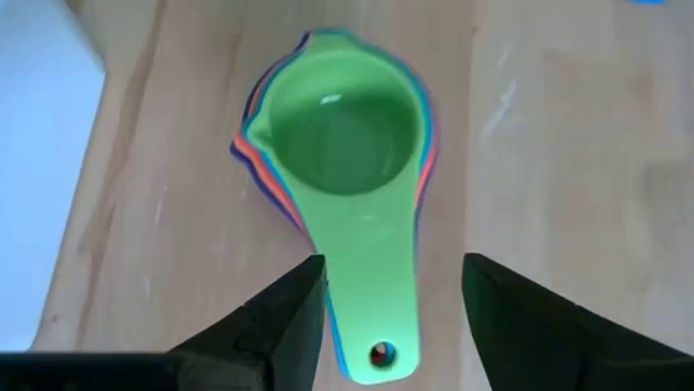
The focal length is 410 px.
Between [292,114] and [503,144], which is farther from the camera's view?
[503,144]

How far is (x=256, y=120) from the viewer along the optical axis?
0.158 m

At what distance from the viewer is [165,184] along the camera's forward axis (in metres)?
0.213

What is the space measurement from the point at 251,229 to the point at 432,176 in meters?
0.102

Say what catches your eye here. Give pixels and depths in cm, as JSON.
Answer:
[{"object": "green handle", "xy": [377, 311], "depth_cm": 14.6}, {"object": "green cup", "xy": [340, 136], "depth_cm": 17.9}]

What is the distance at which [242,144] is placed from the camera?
0.160 meters

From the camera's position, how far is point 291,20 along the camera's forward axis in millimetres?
243

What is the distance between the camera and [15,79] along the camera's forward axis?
0.158 meters

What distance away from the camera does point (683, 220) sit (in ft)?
0.748

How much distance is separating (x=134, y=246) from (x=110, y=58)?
10.9 centimetres

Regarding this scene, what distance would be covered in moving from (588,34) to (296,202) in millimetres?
229

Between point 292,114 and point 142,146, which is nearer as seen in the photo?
point 292,114

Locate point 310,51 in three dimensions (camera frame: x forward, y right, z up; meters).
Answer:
(0.167, -0.015, 0.059)

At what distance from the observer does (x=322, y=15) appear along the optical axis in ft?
0.807

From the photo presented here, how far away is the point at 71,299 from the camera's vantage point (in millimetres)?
196

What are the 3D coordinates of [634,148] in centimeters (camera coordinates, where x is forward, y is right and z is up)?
(23.8, 17.2, 2.8)

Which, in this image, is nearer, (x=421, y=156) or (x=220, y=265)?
(x=421, y=156)

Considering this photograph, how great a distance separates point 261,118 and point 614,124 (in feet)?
0.697
